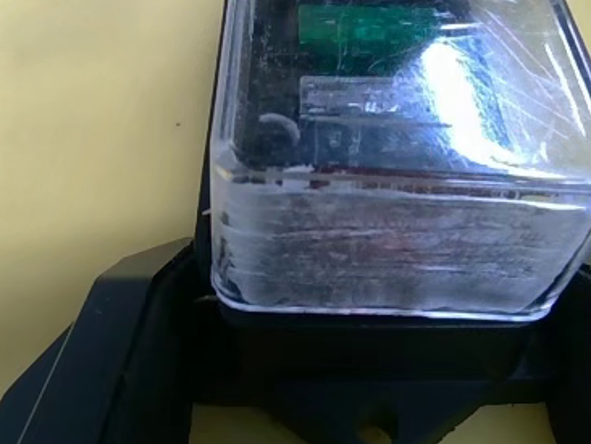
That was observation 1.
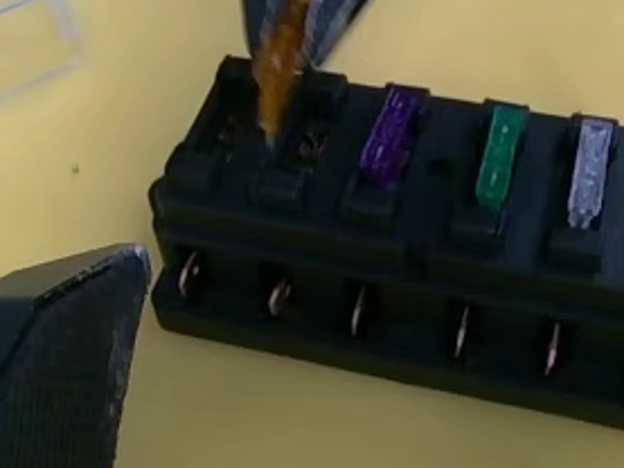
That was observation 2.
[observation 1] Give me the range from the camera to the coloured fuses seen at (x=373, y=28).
3.1 in.
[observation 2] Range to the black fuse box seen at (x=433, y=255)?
5.7 in.
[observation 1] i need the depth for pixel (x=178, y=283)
3.0 in.
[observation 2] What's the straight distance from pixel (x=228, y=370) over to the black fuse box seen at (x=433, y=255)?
1.8 in.
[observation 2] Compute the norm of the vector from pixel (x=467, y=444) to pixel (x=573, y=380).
0.8 in.
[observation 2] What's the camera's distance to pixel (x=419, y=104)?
6.3 in.
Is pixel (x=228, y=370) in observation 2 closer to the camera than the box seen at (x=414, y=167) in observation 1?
No.
